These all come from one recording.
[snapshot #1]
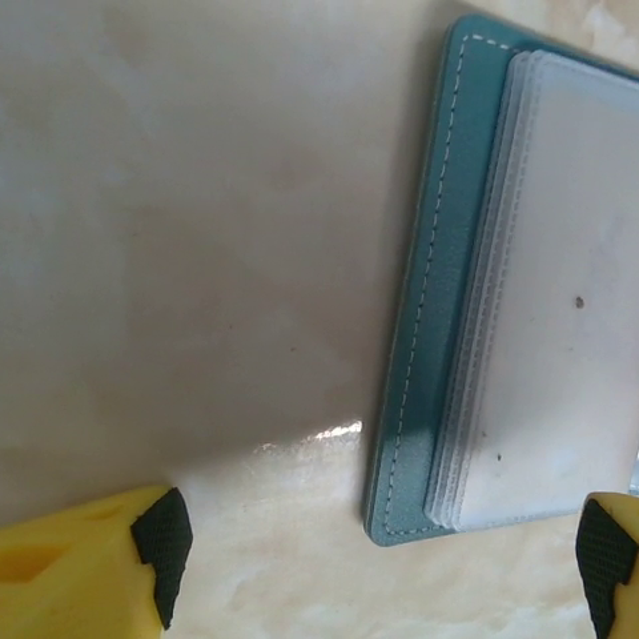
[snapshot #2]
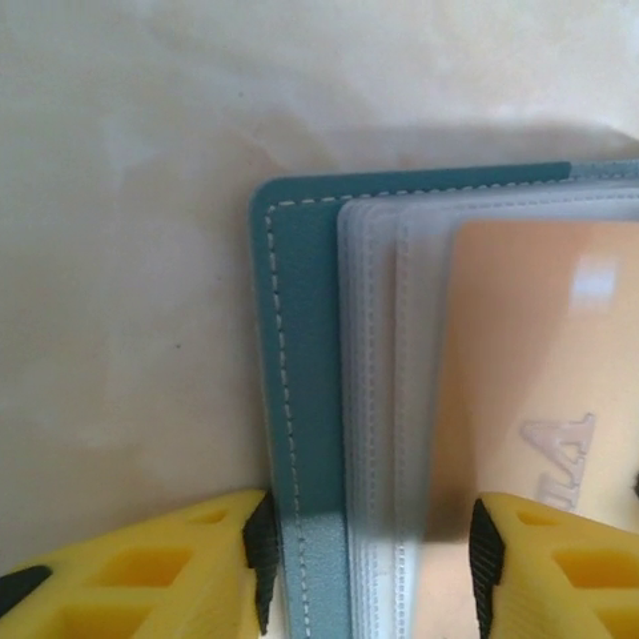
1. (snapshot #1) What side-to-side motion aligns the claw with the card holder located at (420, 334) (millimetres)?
7 mm right
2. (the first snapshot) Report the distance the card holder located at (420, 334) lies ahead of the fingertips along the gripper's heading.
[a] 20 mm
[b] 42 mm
a
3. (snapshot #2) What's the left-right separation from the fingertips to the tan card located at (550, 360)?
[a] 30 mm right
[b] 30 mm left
a
